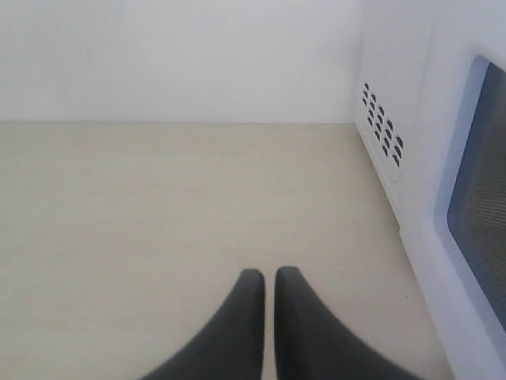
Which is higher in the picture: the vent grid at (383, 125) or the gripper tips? The vent grid at (383, 125)
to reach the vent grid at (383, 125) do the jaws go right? Yes
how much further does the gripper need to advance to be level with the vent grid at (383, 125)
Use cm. 36.0 centimeters
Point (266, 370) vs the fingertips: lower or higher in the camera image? Lower
